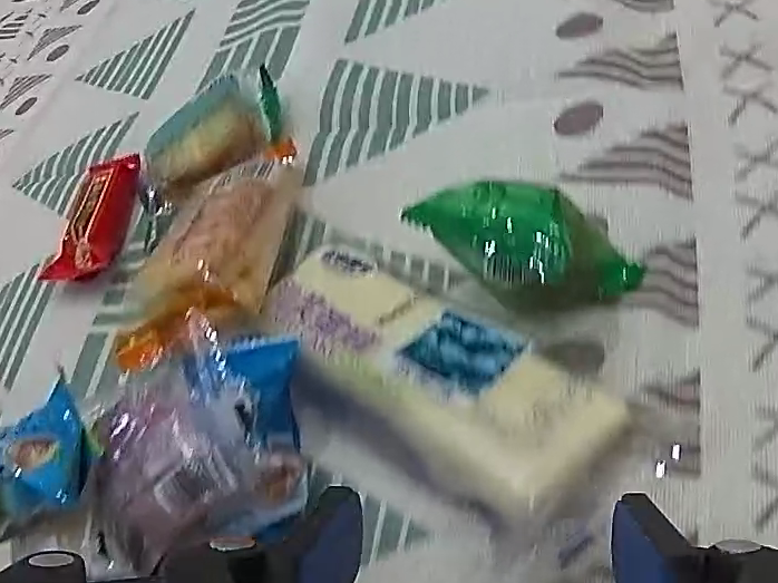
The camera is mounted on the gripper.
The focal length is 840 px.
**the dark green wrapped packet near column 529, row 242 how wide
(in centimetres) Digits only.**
3.3

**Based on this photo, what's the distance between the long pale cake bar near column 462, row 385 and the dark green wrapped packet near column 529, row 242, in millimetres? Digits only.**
41

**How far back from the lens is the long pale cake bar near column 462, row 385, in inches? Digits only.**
8.1

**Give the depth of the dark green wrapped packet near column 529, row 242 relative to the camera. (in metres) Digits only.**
0.214

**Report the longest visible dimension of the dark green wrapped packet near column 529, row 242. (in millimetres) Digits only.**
55

